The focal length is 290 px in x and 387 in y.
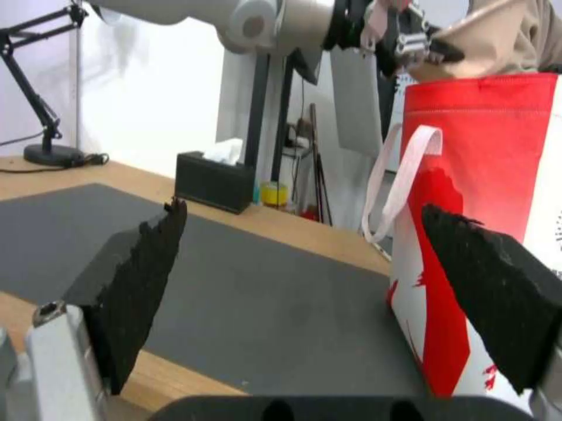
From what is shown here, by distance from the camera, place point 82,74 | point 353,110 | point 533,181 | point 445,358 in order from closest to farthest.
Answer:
point 533,181 < point 445,358 < point 82,74 < point 353,110

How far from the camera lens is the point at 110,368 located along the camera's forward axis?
0.076 meters

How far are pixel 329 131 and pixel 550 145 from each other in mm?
2897

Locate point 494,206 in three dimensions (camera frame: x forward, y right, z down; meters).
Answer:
(0.269, 0.206, -0.004)

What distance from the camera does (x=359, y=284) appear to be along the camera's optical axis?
22.51 inches

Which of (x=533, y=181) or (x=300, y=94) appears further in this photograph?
(x=300, y=94)

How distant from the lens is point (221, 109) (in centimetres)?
92.8

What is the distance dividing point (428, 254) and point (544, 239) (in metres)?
0.100

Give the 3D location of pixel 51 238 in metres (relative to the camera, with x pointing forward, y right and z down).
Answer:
(0.473, -0.386, 0.034)

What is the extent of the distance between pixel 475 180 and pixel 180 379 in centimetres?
34.4

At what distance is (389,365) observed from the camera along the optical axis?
386 mm

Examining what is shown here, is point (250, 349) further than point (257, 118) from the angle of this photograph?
No

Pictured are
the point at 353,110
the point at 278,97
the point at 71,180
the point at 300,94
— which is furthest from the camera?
the point at 300,94

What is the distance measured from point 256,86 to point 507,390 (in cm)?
92.1

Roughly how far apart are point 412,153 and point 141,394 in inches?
13.74

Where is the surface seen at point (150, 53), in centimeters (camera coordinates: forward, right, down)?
(91.4, -42.2, -38.7)

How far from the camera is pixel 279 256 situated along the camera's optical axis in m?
0.602

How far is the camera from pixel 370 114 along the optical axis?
67.03 inches

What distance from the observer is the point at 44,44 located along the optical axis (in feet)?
3.075

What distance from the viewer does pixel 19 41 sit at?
2.561ft

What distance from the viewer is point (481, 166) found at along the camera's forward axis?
27.6cm

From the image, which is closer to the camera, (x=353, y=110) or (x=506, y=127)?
(x=506, y=127)

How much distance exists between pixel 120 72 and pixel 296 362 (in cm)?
95.0
